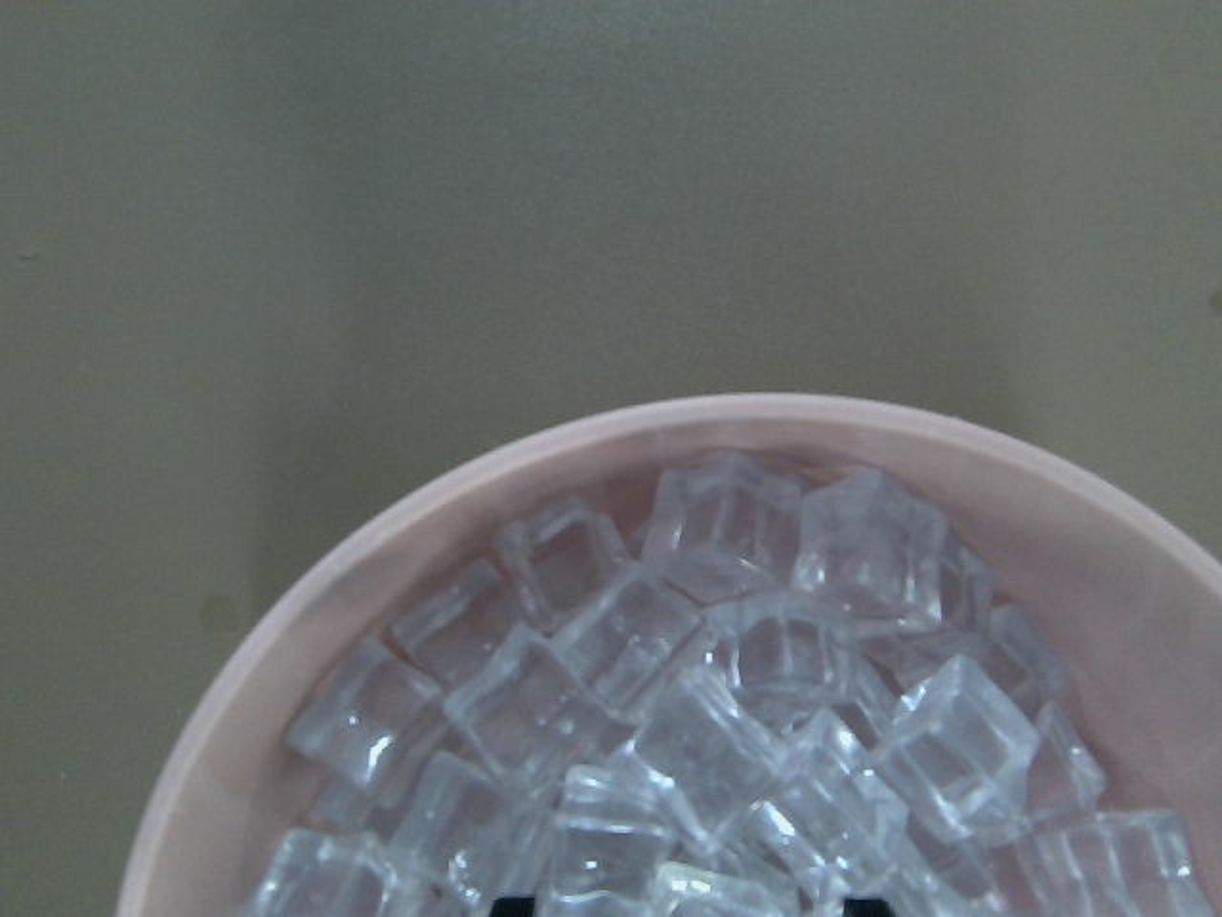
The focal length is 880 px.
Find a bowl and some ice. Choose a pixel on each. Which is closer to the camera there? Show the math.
Bowl: pixel (1121, 593), depth ~ 14.9 cm
Ice: pixel (722, 524), depth ~ 17.2 cm
Compare the depths: 14.9 < 17.2
Closer to the camera: bowl
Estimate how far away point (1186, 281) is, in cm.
22.6
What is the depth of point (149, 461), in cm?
23.0
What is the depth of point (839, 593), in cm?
17.0
